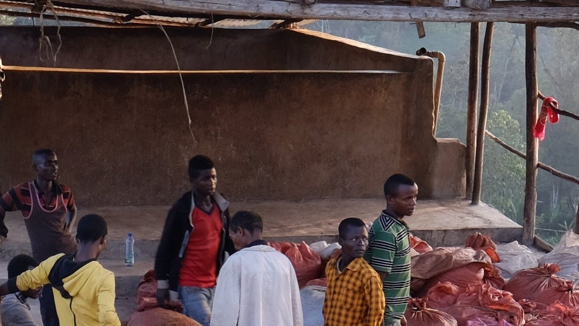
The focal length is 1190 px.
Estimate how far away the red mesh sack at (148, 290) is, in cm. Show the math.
Endpoints: (147, 271), (150, 309)
Real size ≈ 22.0 cm
Size in the image = sqrt((150 - 147)^2 + (309 - 271)^2) = 38 px
Depth = focal length * real size / size in the image = 1190 * 22.0 / 38 = 688.9 cm
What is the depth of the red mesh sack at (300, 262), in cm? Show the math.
Endpoints: (272, 241), (305, 286)
Real size ≈ 35.4 cm
Size in the image = sqrt((305 - 272)^2 + (286 - 241)^2) = 56 px
Depth = focal length * real size / size in the image = 1190 * 35.4 / 56 = 752.2 cm
